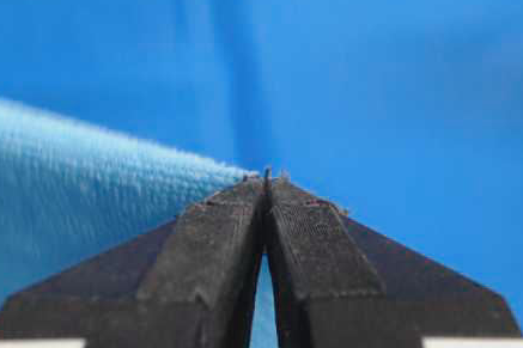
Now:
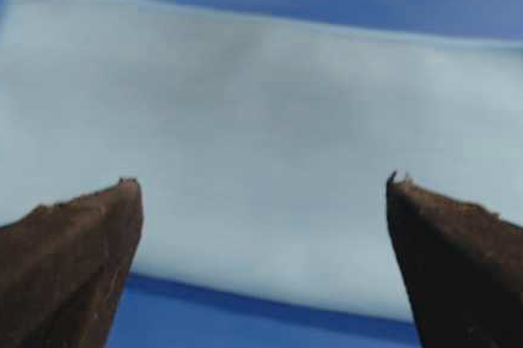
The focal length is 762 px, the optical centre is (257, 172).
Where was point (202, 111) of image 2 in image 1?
out of view
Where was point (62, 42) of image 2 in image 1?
out of view
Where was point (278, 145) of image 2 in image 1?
out of view
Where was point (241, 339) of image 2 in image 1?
out of view
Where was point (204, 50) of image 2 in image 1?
out of view
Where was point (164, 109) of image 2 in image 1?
out of view
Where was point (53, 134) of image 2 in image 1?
out of view
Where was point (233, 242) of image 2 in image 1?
out of view
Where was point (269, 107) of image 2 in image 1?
out of view
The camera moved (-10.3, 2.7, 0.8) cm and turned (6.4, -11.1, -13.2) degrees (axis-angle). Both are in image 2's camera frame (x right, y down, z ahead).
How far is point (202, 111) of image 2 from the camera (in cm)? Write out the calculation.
In image 1: out of view, so can't triangulate
Depth by eye ≈ 34.2 cm
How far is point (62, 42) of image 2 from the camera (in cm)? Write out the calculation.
In image 1: out of view, so can't triangulate
Depth by eye ≈ 36.6 cm
